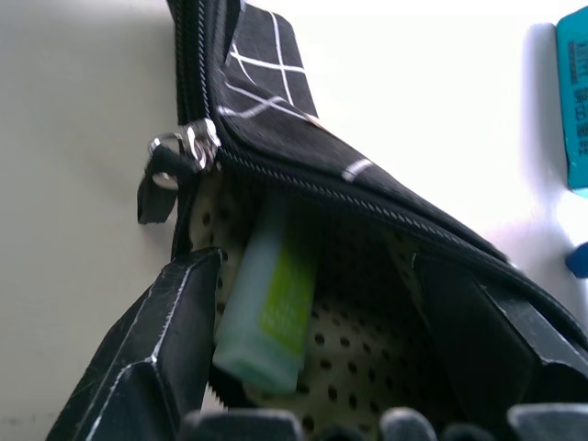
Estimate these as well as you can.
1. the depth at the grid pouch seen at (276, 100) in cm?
11.3 centimetres.
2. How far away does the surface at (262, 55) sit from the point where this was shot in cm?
14.9 centimetres.
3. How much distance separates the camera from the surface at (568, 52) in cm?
32.6 centimetres.
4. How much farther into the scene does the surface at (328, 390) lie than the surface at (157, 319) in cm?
3.6 centimetres.
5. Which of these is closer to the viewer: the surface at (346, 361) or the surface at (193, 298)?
The surface at (193, 298).
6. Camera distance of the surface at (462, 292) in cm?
7.6 centimetres.
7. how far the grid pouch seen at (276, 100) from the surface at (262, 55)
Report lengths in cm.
4.8 centimetres.
